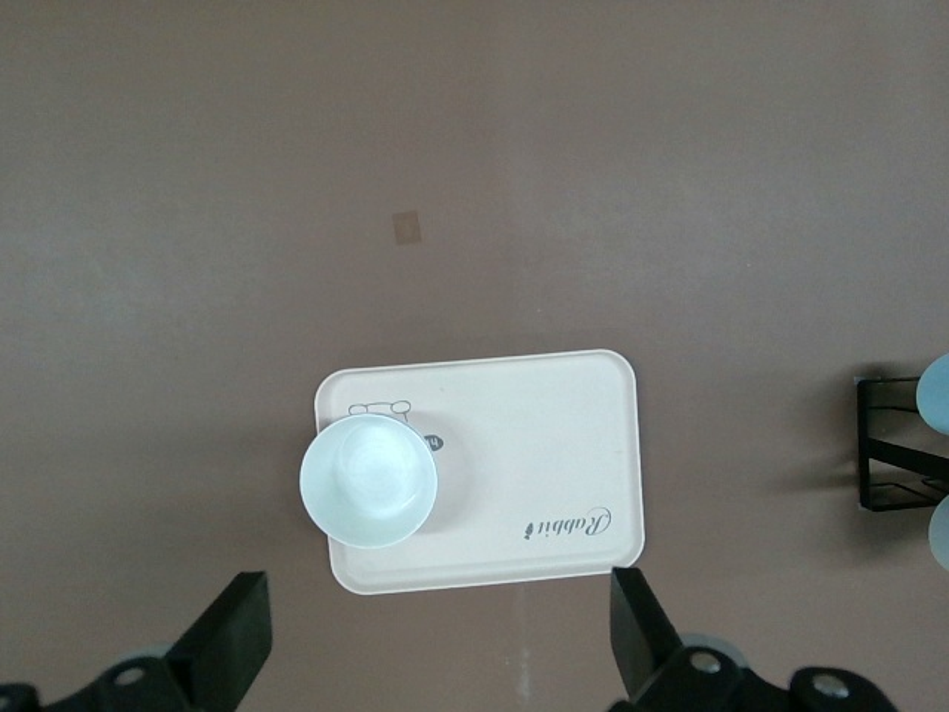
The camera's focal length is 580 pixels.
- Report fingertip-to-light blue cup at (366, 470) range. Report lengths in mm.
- Approx. 391 millimeters
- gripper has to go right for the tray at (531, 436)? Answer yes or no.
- Yes
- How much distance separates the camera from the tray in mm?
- Approx. 558 millimeters
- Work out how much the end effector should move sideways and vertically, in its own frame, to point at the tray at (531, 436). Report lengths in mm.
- 60 millimeters to the right / 44 millimeters down
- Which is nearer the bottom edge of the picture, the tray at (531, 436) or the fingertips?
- The fingertips
